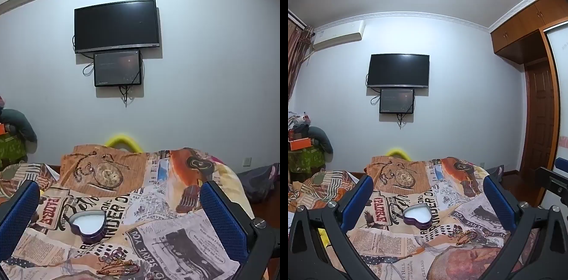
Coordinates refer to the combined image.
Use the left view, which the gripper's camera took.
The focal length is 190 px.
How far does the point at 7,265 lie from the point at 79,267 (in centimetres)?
17.7

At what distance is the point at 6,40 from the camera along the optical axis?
1.499m

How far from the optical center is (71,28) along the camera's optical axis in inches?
57.00

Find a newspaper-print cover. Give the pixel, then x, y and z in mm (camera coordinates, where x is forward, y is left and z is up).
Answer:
(185, 236), at (410, -116, -235)

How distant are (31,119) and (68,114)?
0.444m

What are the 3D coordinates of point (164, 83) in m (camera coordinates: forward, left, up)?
(1.529, -0.208, 0.471)

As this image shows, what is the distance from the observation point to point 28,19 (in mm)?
1433

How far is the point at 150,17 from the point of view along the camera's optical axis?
1325 mm

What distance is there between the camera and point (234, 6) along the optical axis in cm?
127.3

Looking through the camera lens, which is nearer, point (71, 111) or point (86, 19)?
point (86, 19)

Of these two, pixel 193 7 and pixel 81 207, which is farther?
pixel 193 7

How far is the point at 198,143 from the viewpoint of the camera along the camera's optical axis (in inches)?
64.62

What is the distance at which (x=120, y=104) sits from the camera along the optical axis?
1.606 metres

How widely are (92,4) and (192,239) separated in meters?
1.849

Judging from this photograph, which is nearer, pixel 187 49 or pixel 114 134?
pixel 187 49

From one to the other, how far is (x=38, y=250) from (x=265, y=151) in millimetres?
1961

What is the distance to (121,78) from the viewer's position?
147.3 centimetres

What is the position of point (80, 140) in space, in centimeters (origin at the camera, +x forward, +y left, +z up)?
(172.1, 55.8, -0.7)
